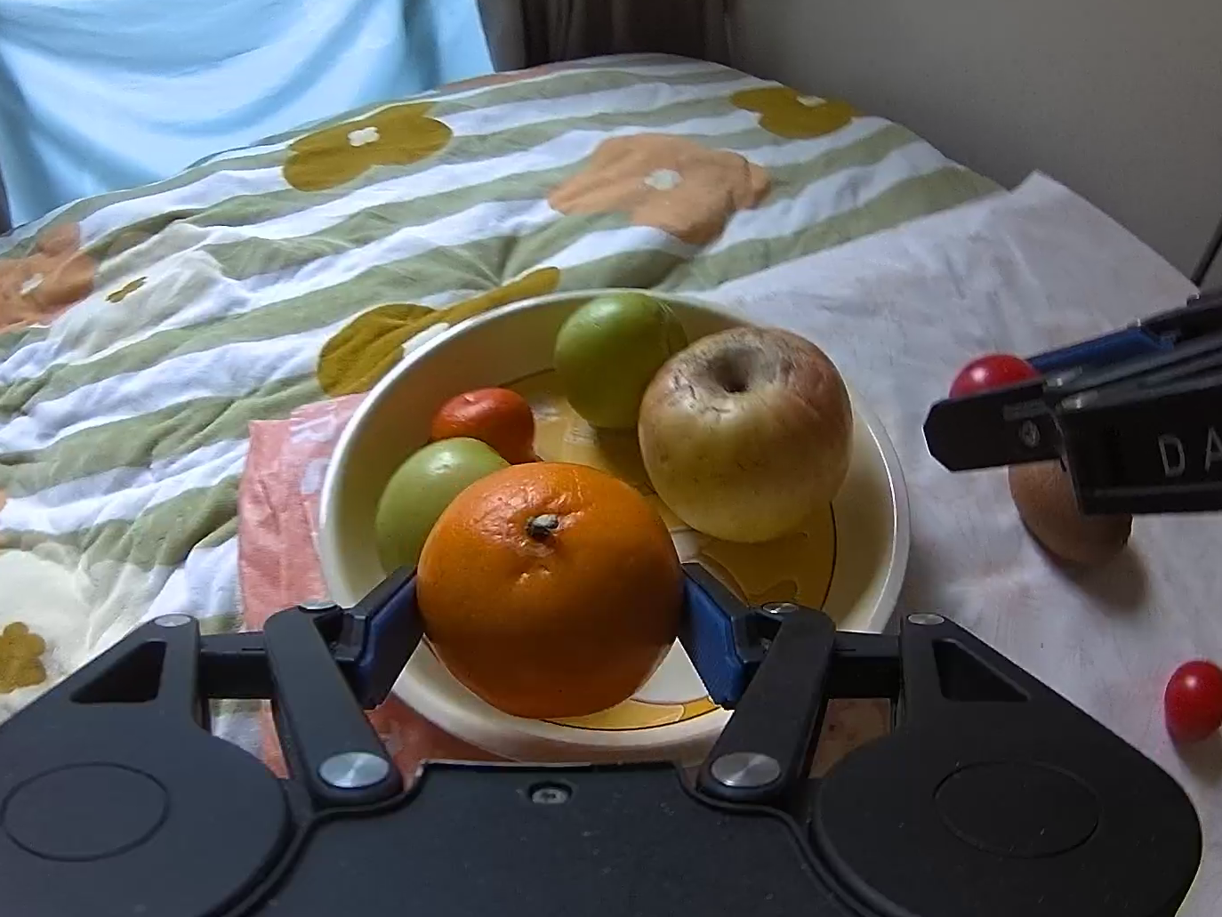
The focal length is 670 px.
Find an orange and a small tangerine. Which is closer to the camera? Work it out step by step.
Orange: pixel (550, 586), depth ~ 12.2 cm
Small tangerine: pixel (486, 420), depth ~ 24.2 cm
Comparison: 12.2 < 24.2
Closer: orange
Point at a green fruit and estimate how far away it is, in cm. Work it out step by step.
Position in the image: (617, 357)
Endpoints: (576, 411), (649, 295)
Size in pixels = sqrt((649 - 576)**2 + (411 - 295)**2) = 137 px
Physical size ~ 5.4 cm
Depth = focal length * physical size / size in pixels = 670 * 5.4 / 137 = 26.4 cm
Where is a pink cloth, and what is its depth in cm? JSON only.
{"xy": [279, 486], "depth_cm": 26.1}
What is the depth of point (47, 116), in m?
1.003
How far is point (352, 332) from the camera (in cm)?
66.2
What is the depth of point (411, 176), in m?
0.871
